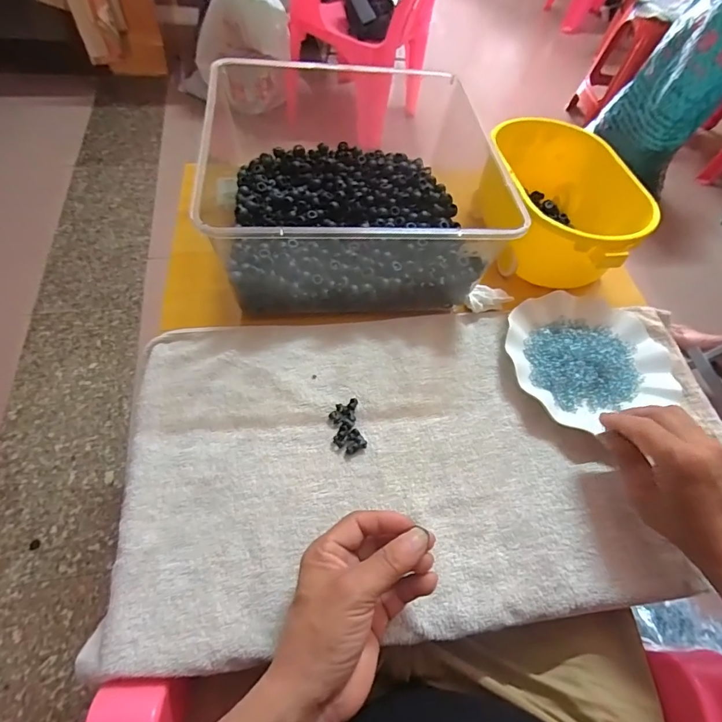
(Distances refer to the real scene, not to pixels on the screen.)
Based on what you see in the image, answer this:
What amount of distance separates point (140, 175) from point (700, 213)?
1.916 meters

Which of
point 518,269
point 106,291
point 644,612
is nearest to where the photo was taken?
point 518,269

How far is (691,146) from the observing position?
5.697 feet

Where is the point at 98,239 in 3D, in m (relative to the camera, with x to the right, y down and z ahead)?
(-0.729, -0.338, 1.206)

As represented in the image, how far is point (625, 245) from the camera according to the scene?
469 millimetres

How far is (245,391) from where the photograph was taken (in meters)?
0.431

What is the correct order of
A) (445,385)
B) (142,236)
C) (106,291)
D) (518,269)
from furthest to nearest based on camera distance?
(142,236)
(106,291)
(518,269)
(445,385)

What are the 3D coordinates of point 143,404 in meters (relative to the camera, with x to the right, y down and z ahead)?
(-0.208, 0.042, 0.415)

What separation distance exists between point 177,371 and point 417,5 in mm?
1434

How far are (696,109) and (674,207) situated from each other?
0.380 metres

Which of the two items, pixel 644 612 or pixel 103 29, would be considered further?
pixel 103 29

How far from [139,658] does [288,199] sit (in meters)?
0.466

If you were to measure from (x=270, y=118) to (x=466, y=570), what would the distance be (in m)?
1.743

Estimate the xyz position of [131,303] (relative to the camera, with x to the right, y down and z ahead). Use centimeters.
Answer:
(-58.3, -14.6, 110.3)

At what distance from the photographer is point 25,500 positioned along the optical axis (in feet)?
2.700

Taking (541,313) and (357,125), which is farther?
(357,125)

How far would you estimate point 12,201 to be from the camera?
1.370m

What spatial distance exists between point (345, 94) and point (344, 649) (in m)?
1.587

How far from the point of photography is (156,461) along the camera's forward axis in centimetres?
38.4

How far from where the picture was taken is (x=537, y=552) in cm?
37.5

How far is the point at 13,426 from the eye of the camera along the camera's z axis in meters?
0.886

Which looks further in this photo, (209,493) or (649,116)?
(649,116)

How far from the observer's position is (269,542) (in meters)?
0.358
